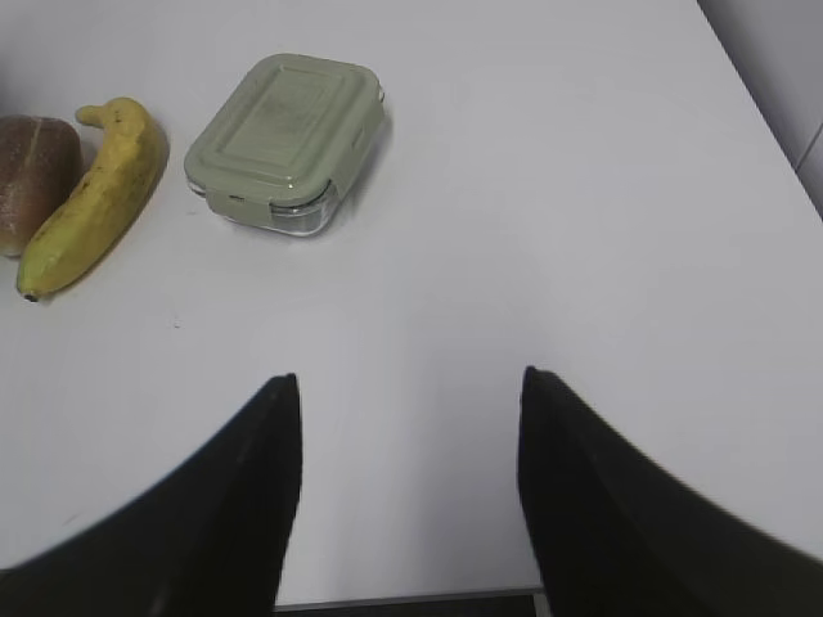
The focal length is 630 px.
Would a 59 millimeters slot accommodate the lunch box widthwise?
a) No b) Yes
a
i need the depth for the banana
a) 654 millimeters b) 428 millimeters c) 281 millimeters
b
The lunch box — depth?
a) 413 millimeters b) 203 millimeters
a
